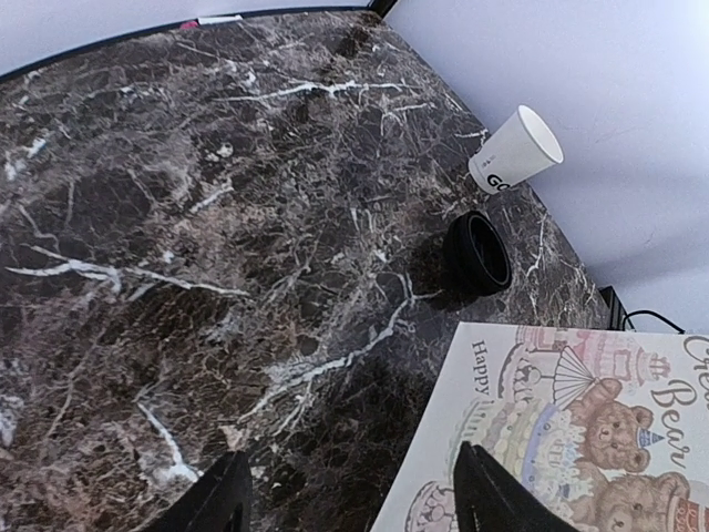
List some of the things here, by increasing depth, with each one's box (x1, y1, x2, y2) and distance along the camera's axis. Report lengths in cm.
1. black tape roll: [443, 211, 512, 296]; 34.8 cm
2. white paper cup: [469, 105, 564, 194]; 40.8 cm

